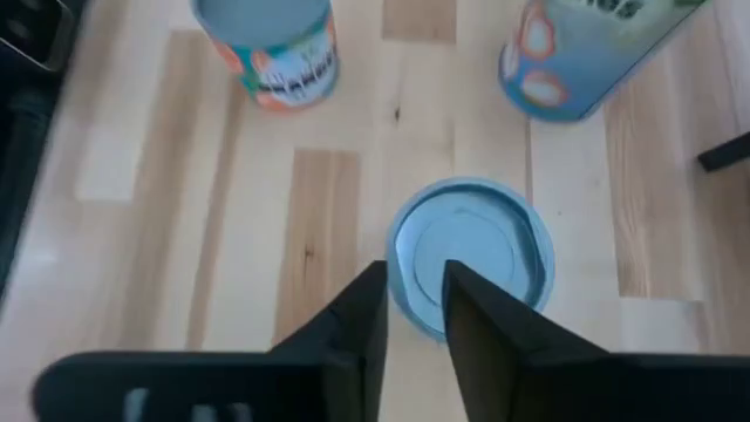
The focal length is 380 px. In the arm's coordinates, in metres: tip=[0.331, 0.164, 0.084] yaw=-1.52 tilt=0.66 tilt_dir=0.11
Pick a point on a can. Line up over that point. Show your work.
Can: at (581, 42)
Where the gripper would land: (405, 300)
Offset right in the image ~ 0.080 m
Offset up in the image ~ 0.108 m
Image right, in the arm's axes = (cos(yaw), sin(yaw)) = (cos(-1.52), sin(-1.52)) = (0.051, -0.999)
Image up, in the arm's axes = (-sin(yaw), cos(yaw)) = (0.999, 0.051)
Move = offset right * image right + offset up * image up = 0.080 * (0.051, -0.999) + 0.108 * (0.999, 0.051) = (0.112, -0.074) m
Target = tip + move = (0.331, 0.164) + (0.112, -0.074) = (0.443, 0.090) m
Distance to move = sqrt(0.112**2 + (-0.074)**2) = 0.134 m
Lined up before the move (within 0.02 m)? 0.134 >= 0.02, so no
